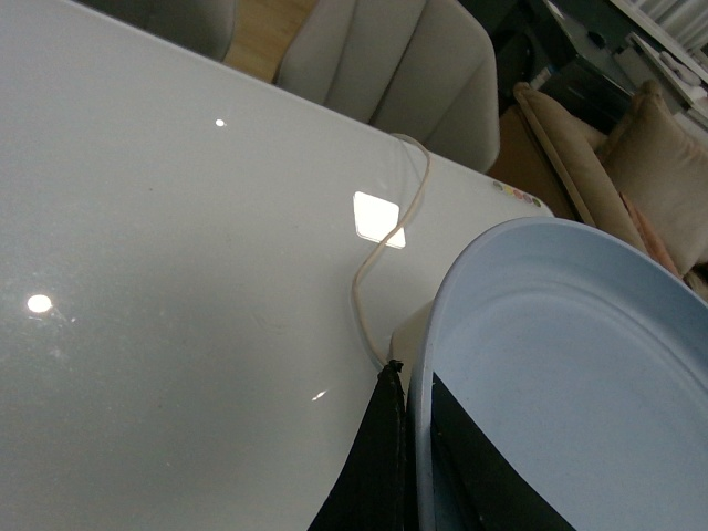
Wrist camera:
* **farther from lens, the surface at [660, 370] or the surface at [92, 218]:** The surface at [92, 218]
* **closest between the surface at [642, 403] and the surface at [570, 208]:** The surface at [642, 403]
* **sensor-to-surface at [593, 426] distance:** 14.7 centimetres
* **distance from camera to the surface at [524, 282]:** 15.7 centimetres
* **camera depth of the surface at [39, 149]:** 40.9 centimetres
